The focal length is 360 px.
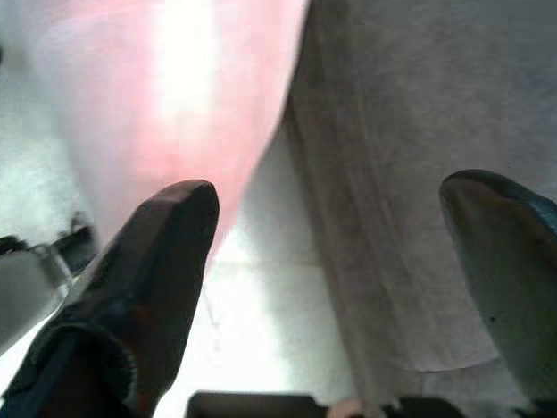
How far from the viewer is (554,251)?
0.206ft

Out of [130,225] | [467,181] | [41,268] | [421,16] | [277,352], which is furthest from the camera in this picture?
[277,352]

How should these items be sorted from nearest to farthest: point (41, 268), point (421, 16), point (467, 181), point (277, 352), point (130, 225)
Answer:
point (130, 225) → point (467, 181) → point (421, 16) → point (41, 268) → point (277, 352)

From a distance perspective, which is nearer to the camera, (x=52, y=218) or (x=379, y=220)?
(x=379, y=220)

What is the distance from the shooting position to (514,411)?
0.182ft

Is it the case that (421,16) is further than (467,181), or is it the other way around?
(421,16)

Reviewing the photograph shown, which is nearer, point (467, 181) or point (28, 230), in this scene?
point (467, 181)

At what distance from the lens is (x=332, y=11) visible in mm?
335

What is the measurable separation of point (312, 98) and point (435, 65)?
0.14 metres

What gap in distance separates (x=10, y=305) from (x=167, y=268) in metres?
0.34

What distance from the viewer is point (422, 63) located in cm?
31.6

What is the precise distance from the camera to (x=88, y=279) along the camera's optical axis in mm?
61

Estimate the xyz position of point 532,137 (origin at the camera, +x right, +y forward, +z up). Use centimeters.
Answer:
(23.3, 32.4, 6.5)

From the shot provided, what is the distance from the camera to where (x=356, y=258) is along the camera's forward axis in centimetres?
45.7

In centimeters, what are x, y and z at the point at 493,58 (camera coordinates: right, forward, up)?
(19.2, 31.4, 13.4)

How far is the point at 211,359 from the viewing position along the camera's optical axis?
710 millimetres

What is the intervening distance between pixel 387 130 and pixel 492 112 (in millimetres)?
92

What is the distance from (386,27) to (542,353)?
31.6cm

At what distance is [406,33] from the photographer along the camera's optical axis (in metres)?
0.31

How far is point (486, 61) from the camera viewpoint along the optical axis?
0.31m

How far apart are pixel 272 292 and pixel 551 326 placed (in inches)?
23.98

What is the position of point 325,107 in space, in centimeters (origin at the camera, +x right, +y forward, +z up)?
(5.2, 39.2, 11.2)

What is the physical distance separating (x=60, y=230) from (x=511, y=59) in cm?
66.0
